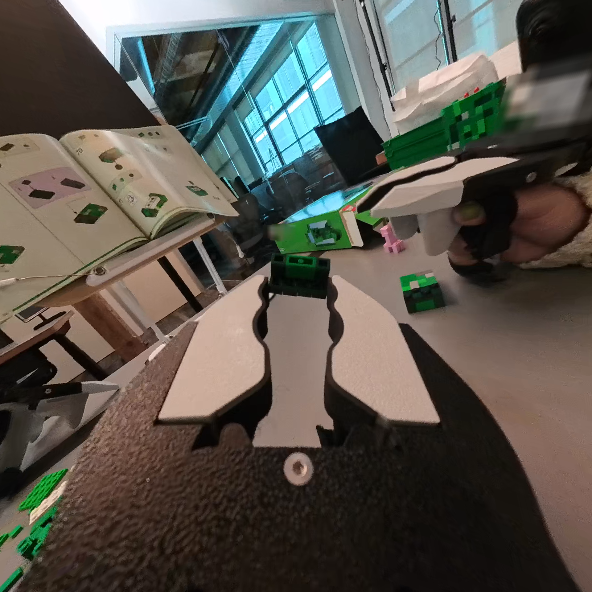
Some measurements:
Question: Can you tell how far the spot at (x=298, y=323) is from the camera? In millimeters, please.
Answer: Approx. 323 millimeters.

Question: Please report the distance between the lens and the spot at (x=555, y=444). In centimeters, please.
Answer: Approx. 11.8 centimeters.

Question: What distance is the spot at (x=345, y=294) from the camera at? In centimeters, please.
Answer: Approx. 11.0 centimeters.

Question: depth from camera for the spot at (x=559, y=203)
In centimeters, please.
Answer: Approx. 18.1 centimeters.

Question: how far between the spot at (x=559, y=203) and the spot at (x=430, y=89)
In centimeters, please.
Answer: Approx. 46.1 centimeters.

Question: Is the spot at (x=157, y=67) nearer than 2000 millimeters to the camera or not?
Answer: No.

